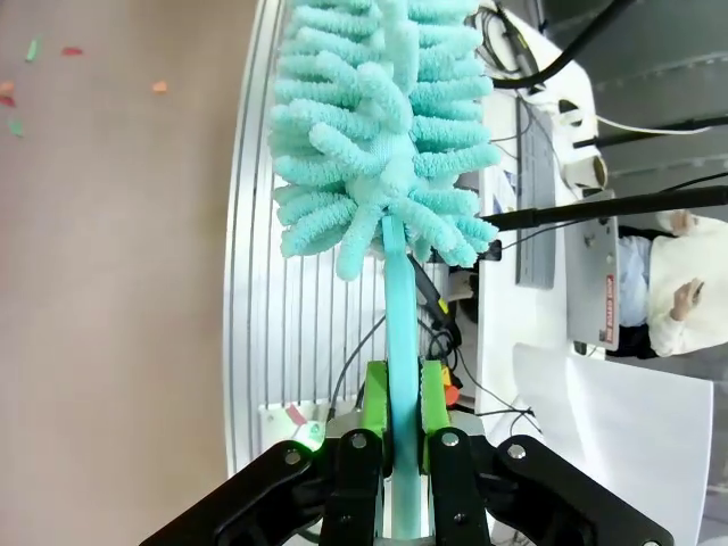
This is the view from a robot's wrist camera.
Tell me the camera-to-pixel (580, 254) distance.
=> ~34.7 in.
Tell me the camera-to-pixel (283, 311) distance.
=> ~26.7 in.
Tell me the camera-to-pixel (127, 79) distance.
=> ~16.3 in.
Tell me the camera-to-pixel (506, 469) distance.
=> ~3.8 in.
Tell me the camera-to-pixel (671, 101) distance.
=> ~66.6 in.
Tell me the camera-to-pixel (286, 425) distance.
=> ~25.9 in.
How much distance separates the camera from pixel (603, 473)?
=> ~23.9 in.
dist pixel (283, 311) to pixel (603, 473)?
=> ~25.6 in.
